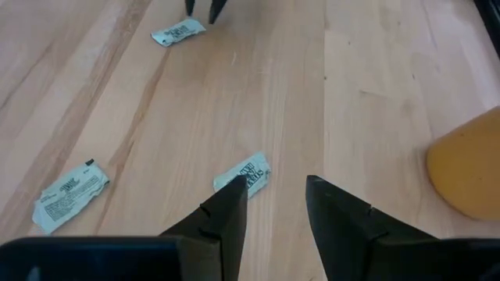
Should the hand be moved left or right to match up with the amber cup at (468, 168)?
Right
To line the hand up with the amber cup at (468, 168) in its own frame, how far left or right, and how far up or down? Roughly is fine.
8 in right, then 2 in down
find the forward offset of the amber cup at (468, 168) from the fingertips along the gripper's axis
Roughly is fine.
5 in
